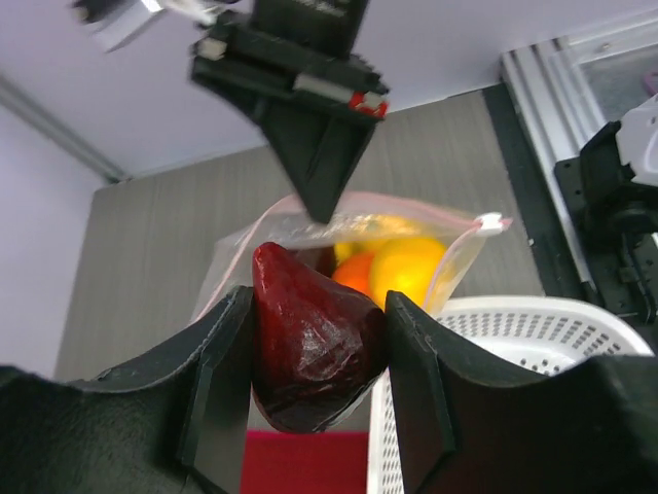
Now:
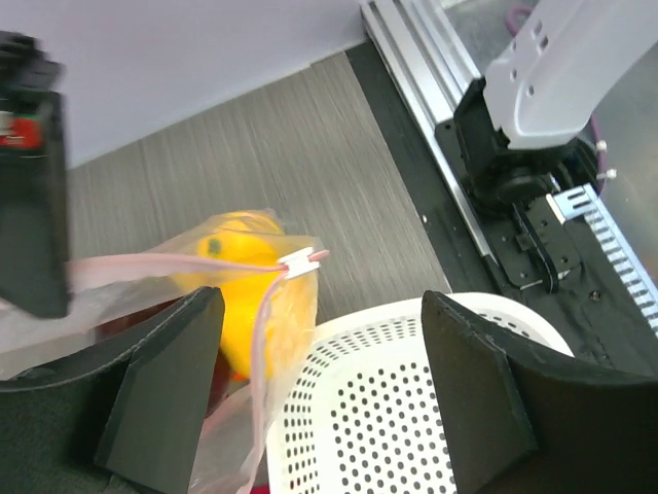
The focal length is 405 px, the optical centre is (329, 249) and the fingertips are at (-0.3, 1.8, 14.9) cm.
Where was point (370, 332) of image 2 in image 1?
[483, 319]
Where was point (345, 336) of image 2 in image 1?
[464, 315]
